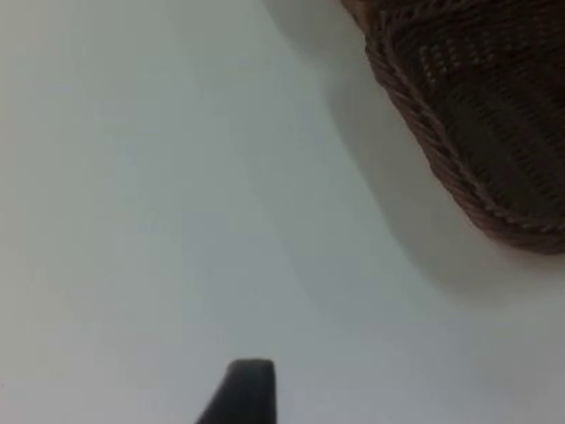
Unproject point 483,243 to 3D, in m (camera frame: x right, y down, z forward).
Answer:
(0.114, 0.018, 0.483)

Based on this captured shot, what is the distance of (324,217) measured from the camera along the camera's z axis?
503 millimetres

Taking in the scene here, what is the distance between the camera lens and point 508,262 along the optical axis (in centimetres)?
47.5

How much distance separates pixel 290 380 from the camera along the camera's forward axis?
440mm

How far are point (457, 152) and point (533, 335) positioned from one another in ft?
0.34

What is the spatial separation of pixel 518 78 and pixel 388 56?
105 mm

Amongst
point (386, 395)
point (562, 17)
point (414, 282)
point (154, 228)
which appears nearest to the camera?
point (386, 395)

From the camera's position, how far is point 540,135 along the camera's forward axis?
0.51 meters

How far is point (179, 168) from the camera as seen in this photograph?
535mm

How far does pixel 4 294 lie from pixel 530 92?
0.34m

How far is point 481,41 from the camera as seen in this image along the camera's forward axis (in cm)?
53.8

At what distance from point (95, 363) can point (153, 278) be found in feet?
0.19

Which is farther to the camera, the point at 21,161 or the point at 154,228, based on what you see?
the point at 21,161

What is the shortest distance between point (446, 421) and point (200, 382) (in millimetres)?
125

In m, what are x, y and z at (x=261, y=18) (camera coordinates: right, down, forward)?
(-0.015, -0.142, 0.621)

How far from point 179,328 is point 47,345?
0.232ft

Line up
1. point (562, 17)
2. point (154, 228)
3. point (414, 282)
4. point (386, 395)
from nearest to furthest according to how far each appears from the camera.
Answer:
point (386, 395) → point (414, 282) → point (154, 228) → point (562, 17)

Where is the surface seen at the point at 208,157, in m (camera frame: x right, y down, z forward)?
(-0.047, -0.034, 0.539)

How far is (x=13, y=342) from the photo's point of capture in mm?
466

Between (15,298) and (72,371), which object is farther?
(15,298)

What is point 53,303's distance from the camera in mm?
480

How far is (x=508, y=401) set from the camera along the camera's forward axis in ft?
1.39

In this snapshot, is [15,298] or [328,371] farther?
[15,298]
